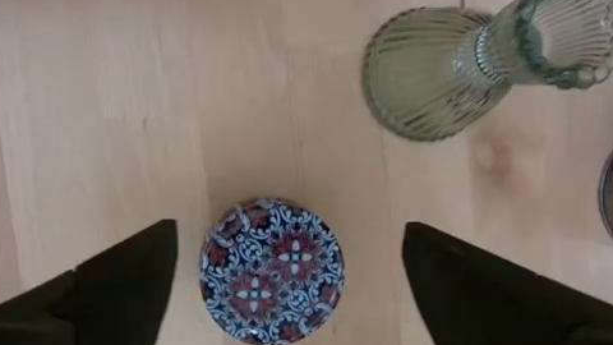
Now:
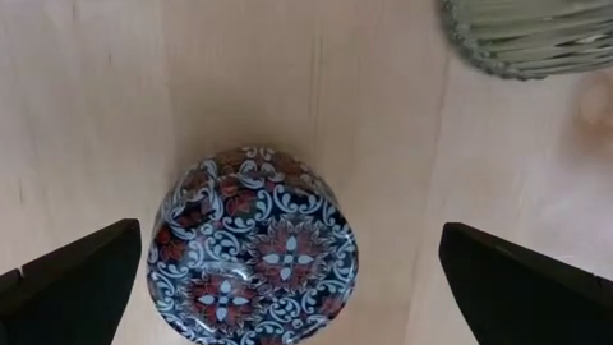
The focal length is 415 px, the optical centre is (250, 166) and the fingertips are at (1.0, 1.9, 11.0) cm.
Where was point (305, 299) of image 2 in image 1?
[311, 290]
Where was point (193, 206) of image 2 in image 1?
[230, 224]
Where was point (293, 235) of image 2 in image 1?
[296, 239]
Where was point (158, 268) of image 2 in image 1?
[209, 272]
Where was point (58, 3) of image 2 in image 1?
[134, 118]
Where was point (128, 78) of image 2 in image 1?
[177, 162]
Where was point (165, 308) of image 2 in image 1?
[213, 305]
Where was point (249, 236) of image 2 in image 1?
[268, 241]
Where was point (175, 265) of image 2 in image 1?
[220, 266]
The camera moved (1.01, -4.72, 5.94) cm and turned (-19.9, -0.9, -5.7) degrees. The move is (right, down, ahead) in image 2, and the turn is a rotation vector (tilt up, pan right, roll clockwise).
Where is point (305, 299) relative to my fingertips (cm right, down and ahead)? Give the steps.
Same point in image 1: (311, 290)
Lens distortion: small
Without the rotation = (311, 290) rotated by (19.9, 0.9, 5.7) degrees = (310, 148)
Disparity in y = 148 - 299 = -151 px
Pixels from centre = 148 - 166 = -18 px
Depth = (focal length * move down - pixels from centre * move ahead) / disparity = (415 * (-4.72) - (-18) * 5.94) / (-151) = (-1958.8 - (-106.92)) / (-151) = -1851.88 / (-151) = 12.3 cm
Right of the camera = (x - centre x) * depth / focal length = (305 - 250) * 12.3 / 415 = 1.6 cm
Down from the camera = (y - centre y) * depth / focal length = (299 - 166) * 12.3 / 415 = 3.9 cm
From the fingertips = (right, down, depth) - fingertips = (1.6, 3.9, 12.3) - (1.0, 1.9, 11.0) = (0.6, 2.0, 1.3) cm
Would the fingertips close on that exact spot? no
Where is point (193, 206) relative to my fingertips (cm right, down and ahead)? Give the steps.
Same point in image 1: (230, 224)
Lens distortion: small
Without the rotation = (230, 224) rotated by (19.9, 0.9, 5.7) degrees = (238, 76)
Disparity in y = 76 - 206 = -130 px
Pixels from centre = 76 - 166 = -90 px
Depth = (focal length * move down - pixels from centre * move ahead) / disparity = (415 * (-4.72) - (-90) * 5.94) / (-130) = (-1958.8 - (-534.6)) / (-130) = -1424.2 / (-130) = 11.0 cm
Right of the camera = (x - centre x) * depth / focal length = (193 - 250) * 11.0 / 415 = -1.5 cm
Down from the camera = (y - centre y) * depth / focal length = (206 - 166) * 11.0 / 415 = 1.1 cm
From the fingertips = (right, down, depth) - fingertips = (-1.5, 1.1, 11.0) - (1.0, 1.9, 11.0) = (-2.5, -0.8, 0.0) cm
Would the fingertips close on that exact spot? maybe
